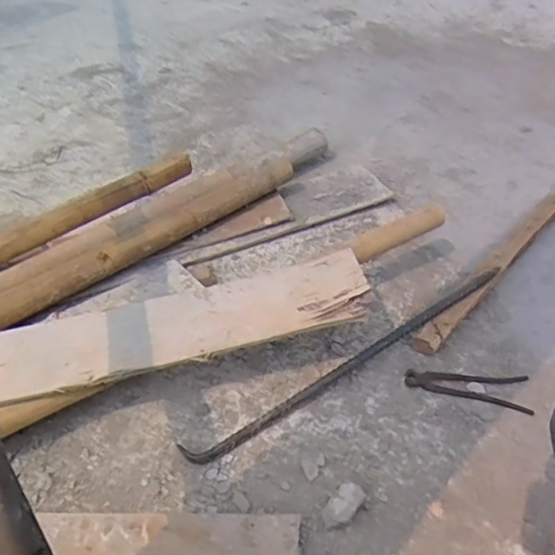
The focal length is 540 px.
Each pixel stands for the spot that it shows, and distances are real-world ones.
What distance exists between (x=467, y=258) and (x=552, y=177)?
16.67 inches

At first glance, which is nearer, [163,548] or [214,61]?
[163,548]

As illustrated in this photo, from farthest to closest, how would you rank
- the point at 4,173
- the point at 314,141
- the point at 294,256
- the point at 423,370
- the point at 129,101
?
1. the point at 129,101
2. the point at 4,173
3. the point at 314,141
4. the point at 294,256
5. the point at 423,370

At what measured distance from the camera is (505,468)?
32.75 inches

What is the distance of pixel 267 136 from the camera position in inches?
65.70

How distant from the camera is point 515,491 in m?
0.81

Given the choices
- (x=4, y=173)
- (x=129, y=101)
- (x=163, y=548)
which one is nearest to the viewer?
(x=163, y=548)

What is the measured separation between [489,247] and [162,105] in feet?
3.88

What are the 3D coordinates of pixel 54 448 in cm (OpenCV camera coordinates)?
(-38.2, 29.3, 91.7)

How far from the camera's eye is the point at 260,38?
2.19 meters

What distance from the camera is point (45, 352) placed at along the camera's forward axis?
91.4 cm

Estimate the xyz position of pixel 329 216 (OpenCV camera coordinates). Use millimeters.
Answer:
(127, -147, 1312)

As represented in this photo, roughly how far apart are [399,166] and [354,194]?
7.27 inches

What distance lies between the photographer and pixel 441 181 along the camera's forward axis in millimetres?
1413

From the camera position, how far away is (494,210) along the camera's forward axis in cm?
133.7

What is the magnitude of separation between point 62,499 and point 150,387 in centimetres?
23.5

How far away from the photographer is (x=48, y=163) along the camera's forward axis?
1.62 meters

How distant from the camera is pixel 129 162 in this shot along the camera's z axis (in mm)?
1585

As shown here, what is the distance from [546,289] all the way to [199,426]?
2.478 feet

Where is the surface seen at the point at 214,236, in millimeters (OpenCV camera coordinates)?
(-147, -94, 1260)

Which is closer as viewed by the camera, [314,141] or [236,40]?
[314,141]

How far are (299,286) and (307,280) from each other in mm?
19

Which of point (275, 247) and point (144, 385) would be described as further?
point (275, 247)
